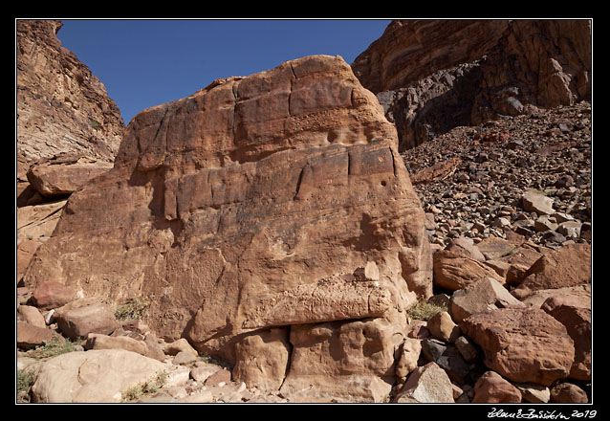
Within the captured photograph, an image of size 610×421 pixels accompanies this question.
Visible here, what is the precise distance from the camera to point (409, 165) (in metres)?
24.8

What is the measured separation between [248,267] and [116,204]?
3884 mm

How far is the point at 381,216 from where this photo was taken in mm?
5624

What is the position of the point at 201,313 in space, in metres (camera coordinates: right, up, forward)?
(-1.64, -1.62, 6.01)

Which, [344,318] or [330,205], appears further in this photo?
[330,205]

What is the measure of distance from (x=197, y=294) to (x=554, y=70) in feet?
104

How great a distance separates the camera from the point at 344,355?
185 inches

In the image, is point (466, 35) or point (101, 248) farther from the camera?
point (466, 35)

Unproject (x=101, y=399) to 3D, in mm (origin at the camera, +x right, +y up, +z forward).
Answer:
(-2325, -2161, 4348)

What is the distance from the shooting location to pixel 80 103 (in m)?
25.7

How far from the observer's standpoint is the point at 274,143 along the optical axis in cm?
694

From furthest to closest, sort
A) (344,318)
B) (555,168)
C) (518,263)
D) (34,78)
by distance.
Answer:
(34,78) > (555,168) > (518,263) > (344,318)

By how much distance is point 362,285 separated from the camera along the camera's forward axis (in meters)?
5.02

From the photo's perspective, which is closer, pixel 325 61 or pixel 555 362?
pixel 555 362

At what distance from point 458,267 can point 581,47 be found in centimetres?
3022

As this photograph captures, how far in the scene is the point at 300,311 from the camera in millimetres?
5024

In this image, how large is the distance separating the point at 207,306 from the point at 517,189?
13375 millimetres

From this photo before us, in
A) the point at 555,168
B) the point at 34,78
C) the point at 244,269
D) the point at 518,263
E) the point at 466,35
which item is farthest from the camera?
the point at 466,35

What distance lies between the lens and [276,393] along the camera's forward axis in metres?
4.76

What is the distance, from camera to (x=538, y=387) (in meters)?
3.96

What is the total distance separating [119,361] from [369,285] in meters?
3.32

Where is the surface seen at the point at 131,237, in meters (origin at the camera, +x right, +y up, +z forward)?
(-3.45, -0.54, 7.57)

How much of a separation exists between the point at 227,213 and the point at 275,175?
44.9 inches
